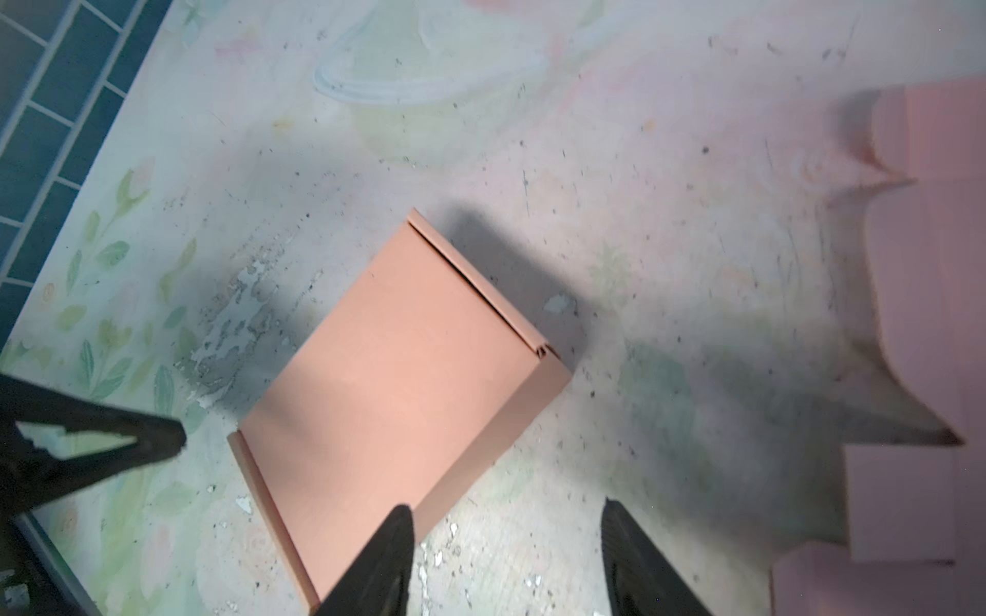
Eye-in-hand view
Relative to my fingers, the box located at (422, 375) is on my left.
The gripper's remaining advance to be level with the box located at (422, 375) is 7.1 centimeters.
